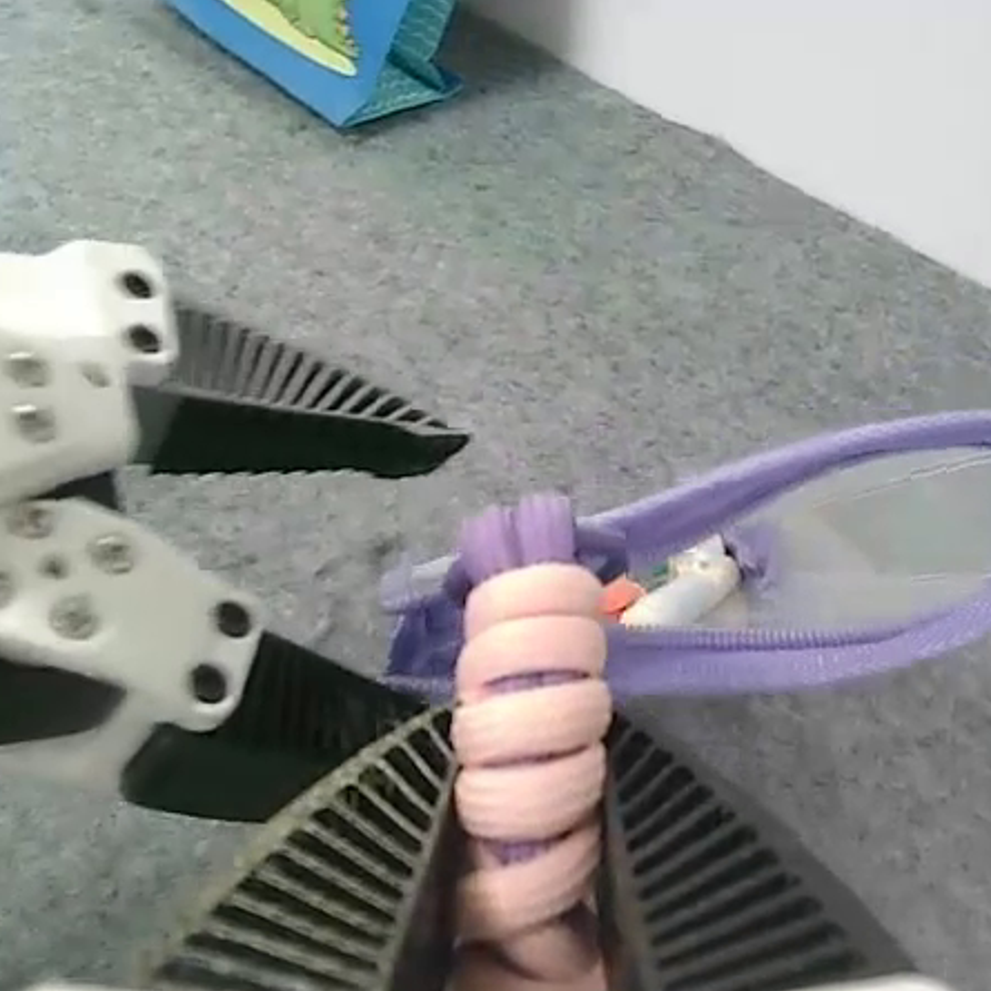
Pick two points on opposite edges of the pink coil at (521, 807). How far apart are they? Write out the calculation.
True size ≈ 1.5 cm
Edge pixels: (455, 807), (595, 807)
Size in pixels = 595 - 455 = 140 px
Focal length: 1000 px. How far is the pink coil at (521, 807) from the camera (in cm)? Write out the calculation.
Distance from the camera = focal length × true size / size in pixels = 1000 × 1.5 / 140 = 10.7 cm
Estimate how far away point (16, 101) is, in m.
0.52
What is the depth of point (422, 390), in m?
0.42
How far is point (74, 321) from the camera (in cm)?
15.0
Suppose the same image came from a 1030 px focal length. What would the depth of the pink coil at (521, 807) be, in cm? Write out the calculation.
Distance from the camera = focal length × true size / size in pixels = 1030 × 1.5 / 140 = 11.0 cm
